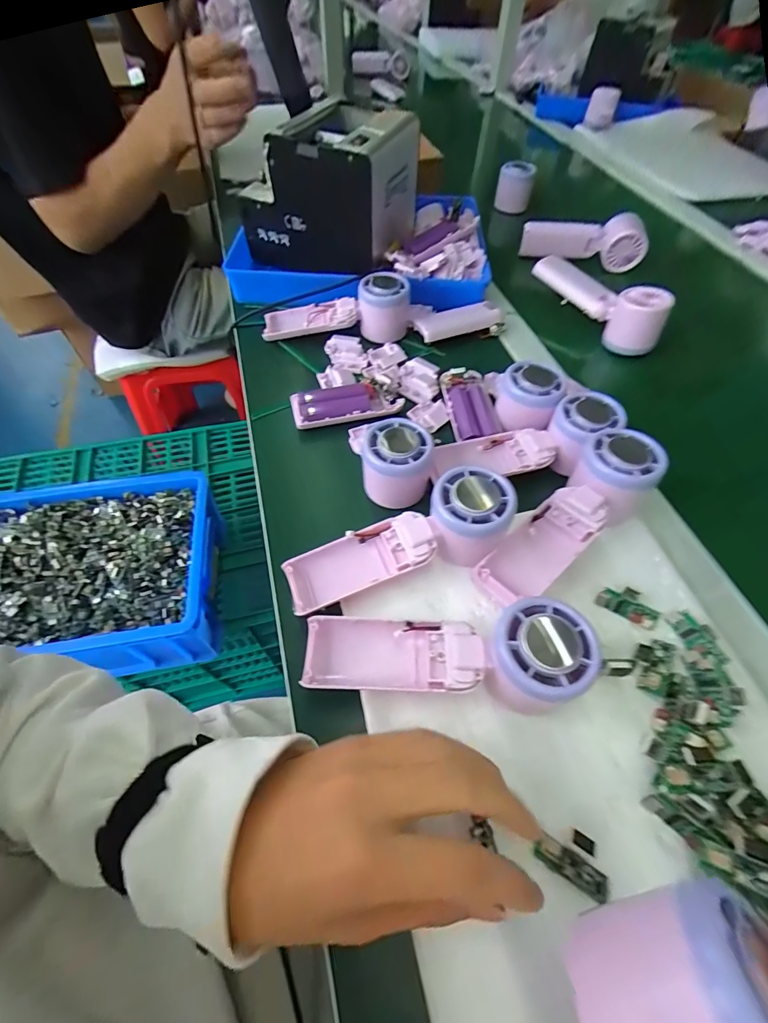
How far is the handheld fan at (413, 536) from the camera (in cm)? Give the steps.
Opposite edges: (294, 612), (515, 490)
Physical span ~ 18.1 cm
Apparent span = sqrt((515 - 294)**2 + (612 - 490)**2) = 252 px
Focal length ~ 420 px
Depth = focal length * physical span / apparent span = 420 * 18.1 / 252 = 30.2 cm
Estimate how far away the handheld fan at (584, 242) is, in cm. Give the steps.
Opposite edges: (518, 252), (648, 240)
Physical span ~ 18.0 cm
Apparent span = sqrt((648 - 518)**2 + (252 - 240)**2) = 131 px
Depth = focal length * physical span / apparent span = 420 * 18.0 / 131 = 57.7 cm
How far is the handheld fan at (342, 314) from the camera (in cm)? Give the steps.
Opposite edges: (265, 315), (409, 316)
Physical span ~ 16.0 cm
Apparent span = sqrt((409 - 265)**2 + (316 - 315)**2) = 144 px
Depth = focal length * physical span / apparent span = 420 * 16.0 / 144 = 46.7 cm
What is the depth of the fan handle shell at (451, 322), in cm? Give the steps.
Opposite edges: (412, 326), (501, 317)
Physical span ~ 10.5 cm
Apparent span = sqrt((501 - 412)**2 + (326 - 317)**2) = 89 px
Depth = focal length * physical span / apparent span = 420 * 10.5 / 89 = 49.6 cm
